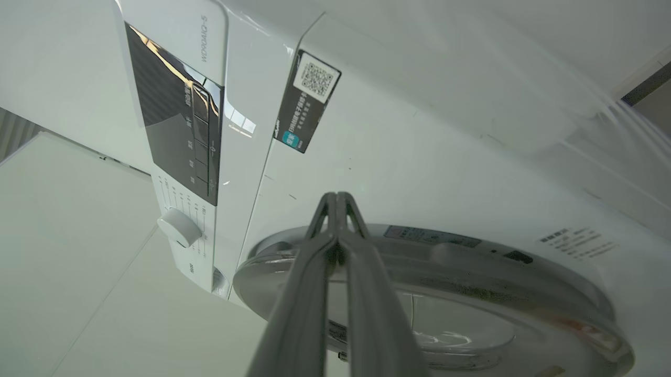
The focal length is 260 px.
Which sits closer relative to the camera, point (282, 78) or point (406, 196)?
point (282, 78)

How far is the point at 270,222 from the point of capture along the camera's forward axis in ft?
0.89

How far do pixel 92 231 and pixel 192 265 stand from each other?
3.513 feet

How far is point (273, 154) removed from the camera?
8.04 inches

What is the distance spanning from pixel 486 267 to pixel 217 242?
1.034 ft

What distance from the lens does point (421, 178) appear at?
0.17 meters

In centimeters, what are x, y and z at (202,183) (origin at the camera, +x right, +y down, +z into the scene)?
(-13.5, -0.3, 26.8)

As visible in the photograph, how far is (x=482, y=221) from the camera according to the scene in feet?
0.62

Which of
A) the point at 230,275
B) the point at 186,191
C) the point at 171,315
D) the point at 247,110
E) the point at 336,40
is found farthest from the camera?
the point at 171,315

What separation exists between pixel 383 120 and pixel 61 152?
1.89 m

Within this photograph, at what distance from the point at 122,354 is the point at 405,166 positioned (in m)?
1.24

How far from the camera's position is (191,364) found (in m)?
0.94

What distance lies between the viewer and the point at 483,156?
156mm

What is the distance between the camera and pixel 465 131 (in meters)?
0.15

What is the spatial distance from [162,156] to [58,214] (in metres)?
1.36

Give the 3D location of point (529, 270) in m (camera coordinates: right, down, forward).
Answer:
(0.156, 0.068, 0.198)

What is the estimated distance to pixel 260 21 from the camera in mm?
149

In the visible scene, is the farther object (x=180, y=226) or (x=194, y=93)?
(x=180, y=226)

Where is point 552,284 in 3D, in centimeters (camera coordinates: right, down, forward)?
(17.1, 7.7, 19.3)

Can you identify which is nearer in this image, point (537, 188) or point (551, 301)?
point (537, 188)

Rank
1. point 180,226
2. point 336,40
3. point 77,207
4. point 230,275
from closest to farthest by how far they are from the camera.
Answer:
1. point 336,40
2. point 180,226
3. point 230,275
4. point 77,207

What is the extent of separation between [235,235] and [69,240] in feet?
4.12

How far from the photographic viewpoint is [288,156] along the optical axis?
0.20m
